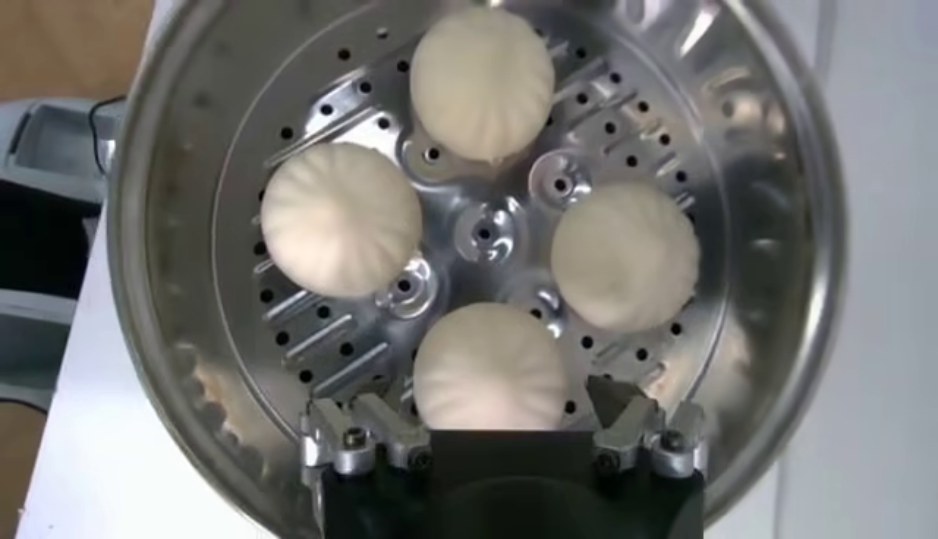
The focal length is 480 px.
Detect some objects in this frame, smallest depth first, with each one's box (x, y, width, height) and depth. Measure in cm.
1. white steamed bun: [413, 303, 154, 128], 21.1 cm
2. white steamed bun: [261, 144, 161, 153], 21.2 cm
3. white steamed bun: [551, 182, 148, 150], 22.0 cm
4. white steamed bun: [410, 7, 145, 156], 23.2 cm
5. metal steamer pot: [108, 0, 738, 536], 25.0 cm
6. gray plastic device: [0, 98, 123, 311], 93.2 cm

